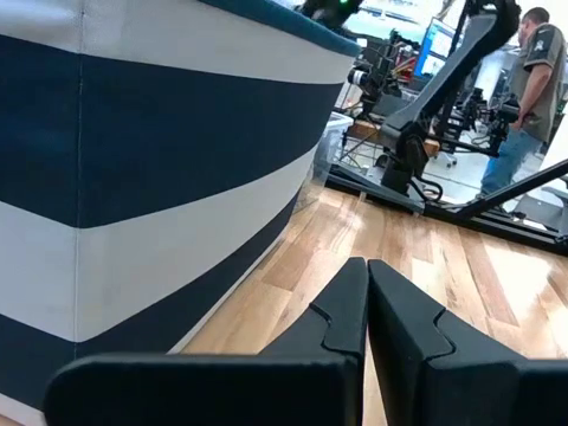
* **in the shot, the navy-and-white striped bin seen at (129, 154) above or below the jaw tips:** above
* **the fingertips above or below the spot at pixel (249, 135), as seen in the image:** below
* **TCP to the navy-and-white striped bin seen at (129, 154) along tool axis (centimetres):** 5.6
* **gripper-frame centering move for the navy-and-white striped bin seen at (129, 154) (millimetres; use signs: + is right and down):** [-92, -26]
